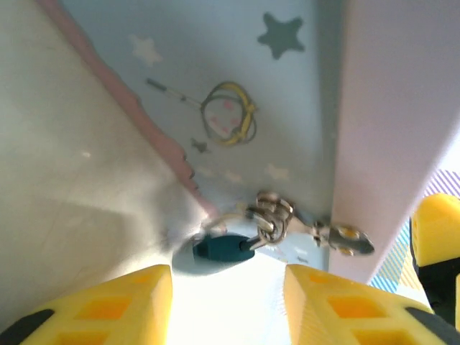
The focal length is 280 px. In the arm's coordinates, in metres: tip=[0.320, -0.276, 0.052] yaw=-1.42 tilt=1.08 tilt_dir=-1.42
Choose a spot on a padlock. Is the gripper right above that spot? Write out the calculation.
Padlock: at (223, 248)
Where the gripper would land: (151, 248)
Error right in the image ~ 0.014 m
Error up in the image ~ -0.001 m
Image right, in the arm's axes = (cos(yaw), sin(yaw)) = (cos(-1.42), sin(-1.42)) = (0.150, -0.989)
Image up, in the arm's axes = (-sin(yaw), cos(yaw)) = (0.989, 0.150)
Move = error right * image right + error up * image up = 0.014 * (0.150, -0.989) + (-0.001) * (0.989, 0.150) = (0.001, -0.014) m
New position = tip + move = (0.320, -0.276) + (0.001, -0.014) = (0.321, -0.290) m
Distance to move = sqrt(0.001**2 + (-0.014)**2) = 0.014 m
Lined up (within 0.02 m)? 0.014 < 0.02, so yes
